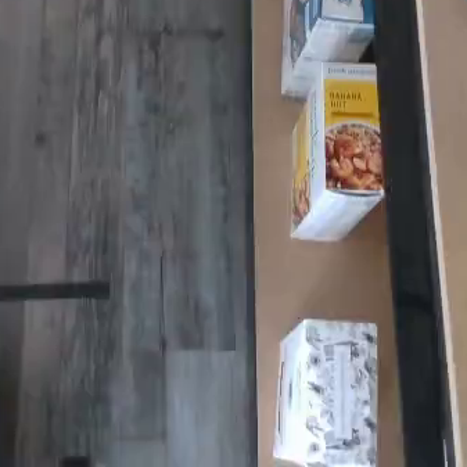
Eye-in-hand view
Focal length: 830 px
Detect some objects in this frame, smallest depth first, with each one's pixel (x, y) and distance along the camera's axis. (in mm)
1. white patterned box: [329, 370], 739 mm
2. yellow cereal box: [337, 147], 790 mm

